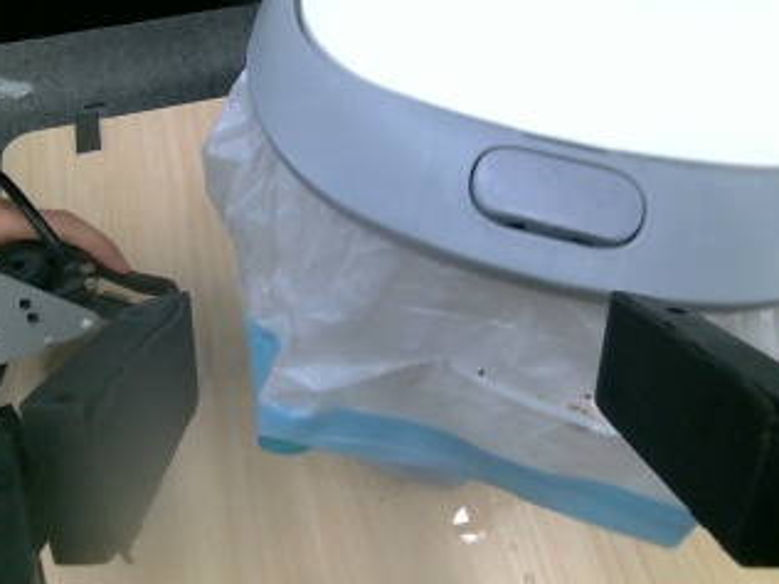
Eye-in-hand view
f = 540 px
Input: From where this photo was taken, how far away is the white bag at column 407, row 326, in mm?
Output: 156mm
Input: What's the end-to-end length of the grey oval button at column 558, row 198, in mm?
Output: 41mm
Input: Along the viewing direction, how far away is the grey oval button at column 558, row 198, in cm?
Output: 12.7cm
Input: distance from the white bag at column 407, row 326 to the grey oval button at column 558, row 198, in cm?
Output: 5.5cm
